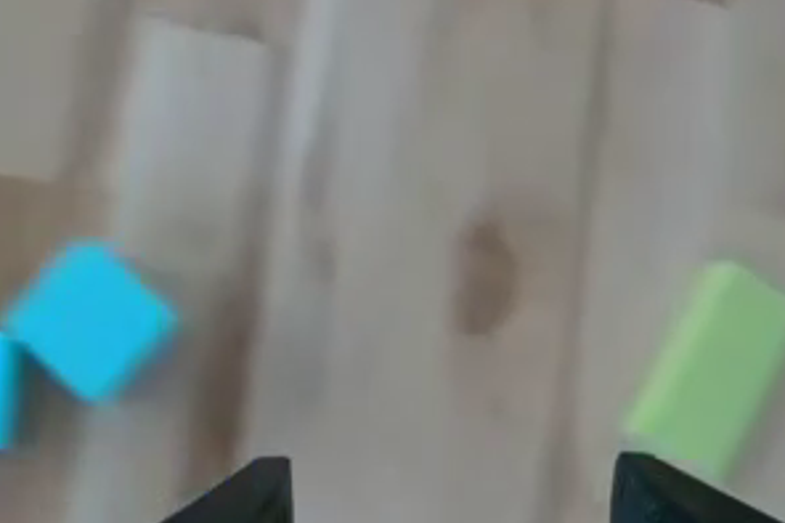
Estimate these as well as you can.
Can you tell me if the teal cube located at (96,319) is narrow enough for a gripper that opens to 0.02 m?
(A) Yes
(B) No
B
quick one: does the teal cube located at (96,319) move right or left to get to the green block located at (714,365)?
(A) right
(B) left
A
